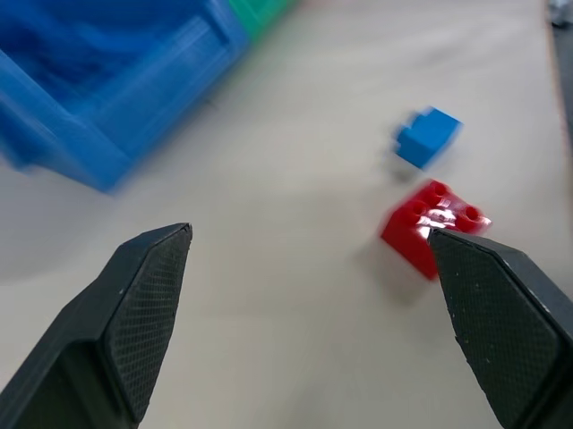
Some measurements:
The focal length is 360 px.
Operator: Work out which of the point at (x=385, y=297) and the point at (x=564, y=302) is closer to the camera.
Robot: the point at (x=564, y=302)
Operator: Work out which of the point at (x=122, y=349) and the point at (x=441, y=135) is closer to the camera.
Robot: the point at (x=122, y=349)
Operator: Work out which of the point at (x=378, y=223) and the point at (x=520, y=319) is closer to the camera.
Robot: the point at (x=520, y=319)
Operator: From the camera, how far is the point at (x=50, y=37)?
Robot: roughly 8.2 inches
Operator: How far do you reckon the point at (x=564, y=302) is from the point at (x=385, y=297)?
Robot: roughly 3.4 inches
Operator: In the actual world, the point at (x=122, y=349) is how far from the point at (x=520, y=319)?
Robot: roughly 2.8 inches
